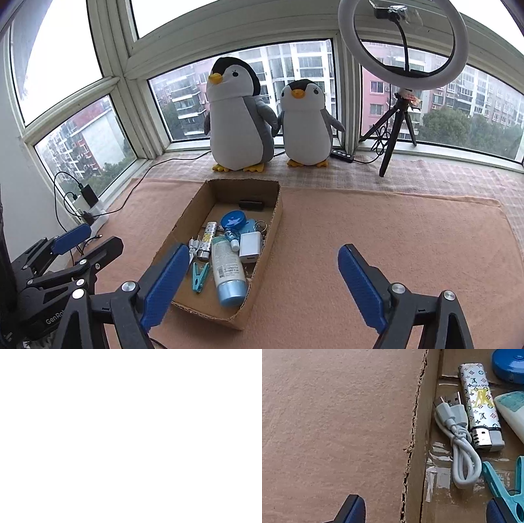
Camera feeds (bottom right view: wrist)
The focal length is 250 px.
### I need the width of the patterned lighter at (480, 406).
2.4cm

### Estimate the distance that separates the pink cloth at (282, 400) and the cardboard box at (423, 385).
15.3cm

